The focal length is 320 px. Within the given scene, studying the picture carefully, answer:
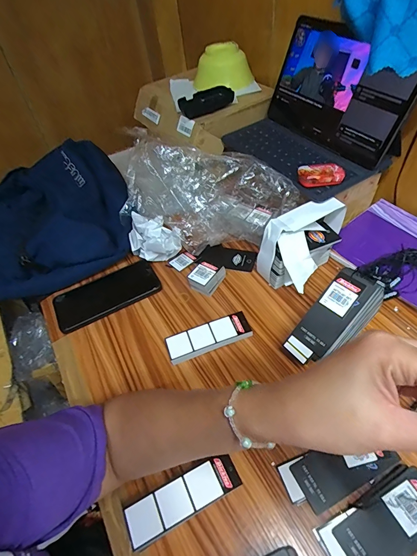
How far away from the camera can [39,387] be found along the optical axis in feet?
1.638

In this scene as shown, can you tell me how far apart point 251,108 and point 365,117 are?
24.1 cm

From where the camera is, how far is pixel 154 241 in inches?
20.23

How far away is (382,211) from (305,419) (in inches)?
20.28

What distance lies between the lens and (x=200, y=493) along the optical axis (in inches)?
12.92

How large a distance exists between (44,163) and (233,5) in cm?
54.3

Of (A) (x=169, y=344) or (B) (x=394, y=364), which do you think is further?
(A) (x=169, y=344)

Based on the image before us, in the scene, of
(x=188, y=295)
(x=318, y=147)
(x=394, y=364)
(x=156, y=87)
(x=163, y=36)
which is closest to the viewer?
(x=394, y=364)

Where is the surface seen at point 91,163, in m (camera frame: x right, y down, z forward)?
(-0.266, -0.261, 0.726)

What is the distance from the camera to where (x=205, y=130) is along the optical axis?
61.9 centimetres

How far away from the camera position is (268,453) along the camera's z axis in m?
0.359

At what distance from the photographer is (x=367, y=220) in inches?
22.75

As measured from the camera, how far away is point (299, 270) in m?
0.458

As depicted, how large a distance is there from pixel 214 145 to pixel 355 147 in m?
0.258

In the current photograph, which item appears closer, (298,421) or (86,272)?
(298,421)

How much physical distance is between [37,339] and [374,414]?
487 mm

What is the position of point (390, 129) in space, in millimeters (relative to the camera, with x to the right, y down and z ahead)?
(274, -225, 482)

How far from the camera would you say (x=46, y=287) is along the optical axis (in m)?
0.549

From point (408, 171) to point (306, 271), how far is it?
0.269 meters

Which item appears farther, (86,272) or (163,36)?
(163,36)

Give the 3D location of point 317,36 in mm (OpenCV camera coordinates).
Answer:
(185, -412, 544)

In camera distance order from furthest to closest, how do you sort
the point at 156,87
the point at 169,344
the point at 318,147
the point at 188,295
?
1. the point at 156,87
2. the point at 318,147
3. the point at 188,295
4. the point at 169,344

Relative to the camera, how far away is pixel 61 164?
0.630 m
